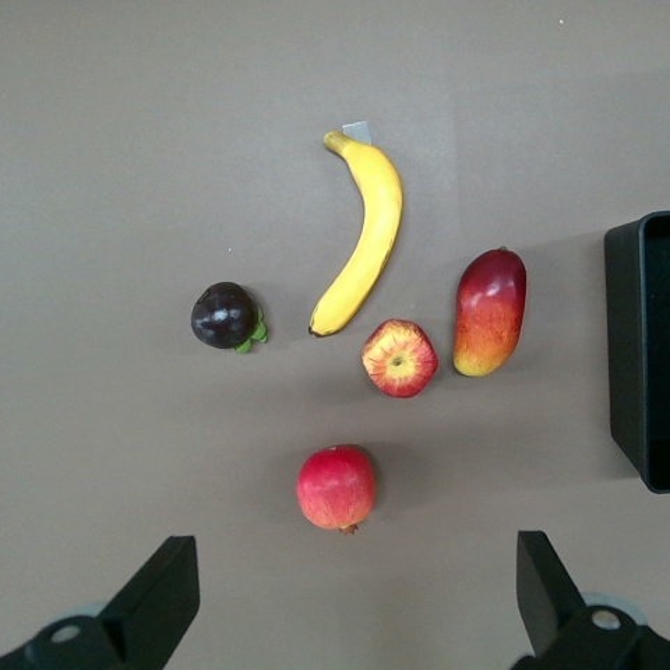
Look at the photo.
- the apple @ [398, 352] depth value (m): 0.485
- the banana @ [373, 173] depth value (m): 0.488
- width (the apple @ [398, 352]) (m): 0.067
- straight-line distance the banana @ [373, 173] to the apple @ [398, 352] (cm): 16.3
